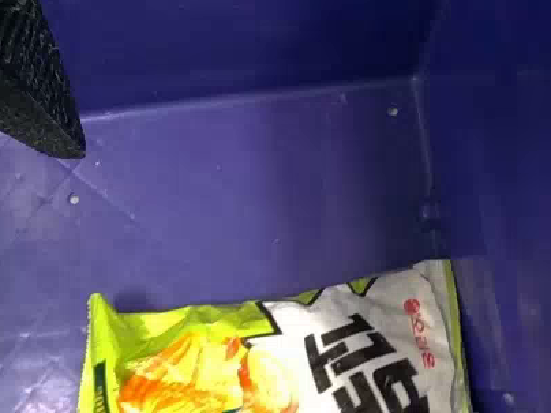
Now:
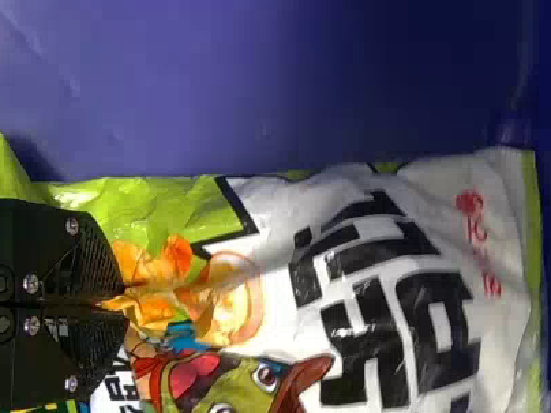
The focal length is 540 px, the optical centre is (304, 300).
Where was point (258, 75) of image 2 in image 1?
[264, 214]
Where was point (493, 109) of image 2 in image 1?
[414, 206]
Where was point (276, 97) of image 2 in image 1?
[277, 225]
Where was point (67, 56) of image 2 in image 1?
[150, 225]
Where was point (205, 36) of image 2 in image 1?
[229, 198]
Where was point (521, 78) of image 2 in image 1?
[427, 184]
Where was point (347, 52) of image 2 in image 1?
[315, 190]
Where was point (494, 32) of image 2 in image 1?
[405, 160]
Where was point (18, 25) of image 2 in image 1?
[120, 213]
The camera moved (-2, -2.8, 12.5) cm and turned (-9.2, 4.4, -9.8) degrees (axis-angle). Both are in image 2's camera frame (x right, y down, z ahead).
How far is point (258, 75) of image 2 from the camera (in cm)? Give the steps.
Same point in image 1: (264, 214)
Lens distortion: small
With the camera's turn undone = (264, 214) rotated by (9.2, -4.4, 9.8) degrees = (243, 112)
Shift in y = 112 - 75 = 37 px
Pixels from centre = 112 - 300 = -188 px
Depth = (focal length * move down - pixels from centre * move ahead) / shift = (540 * (-2.8) - (-188) * 12.5) / 37 = (-1512 - (-2350)) / 37 = 838 / 37 = 22.6 cm
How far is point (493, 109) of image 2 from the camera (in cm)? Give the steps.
Same point in image 1: (414, 206)
Lens distortion: small
With the camera's turn undone = (414, 206) rotated by (9.2, -4.4, 9.8) degrees = (397, 133)
Shift in x = 397 - 493 = -96 px
Pixels from centre = 397 - 304 = 93 px
Depth = (focal length * move right - pixels from centre * move ahead) / shift = (540 * (-2) - 93 * 12.5) / (-96) = (-1080 - 1162.5) / (-96) = -2242.5 / (-96) = 23.4 cm
